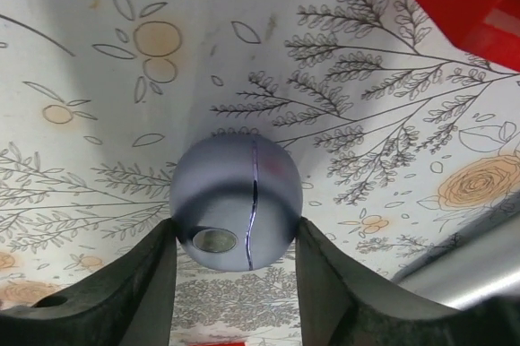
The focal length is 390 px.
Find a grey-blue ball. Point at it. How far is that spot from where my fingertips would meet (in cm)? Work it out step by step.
Where the fingertips would meet: pixel (236, 227), depth ≈ 14.9 cm
Grey-blue ball: pixel (236, 197), depth ≈ 12.7 cm
Forward = object depth − fingertip depth = 12.7 − 14.9 = -2.2 cm
Right of the fingertips ≈ 0.0 cm
Down from the fingertips ≈ -1.2 cm
Distance = √(forward² + right² + down²) = √((-2.2)² + 0.0² + (-1.2)²) = 2.5 cm
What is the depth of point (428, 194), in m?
0.18
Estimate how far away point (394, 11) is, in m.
0.11
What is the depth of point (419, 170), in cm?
16.5
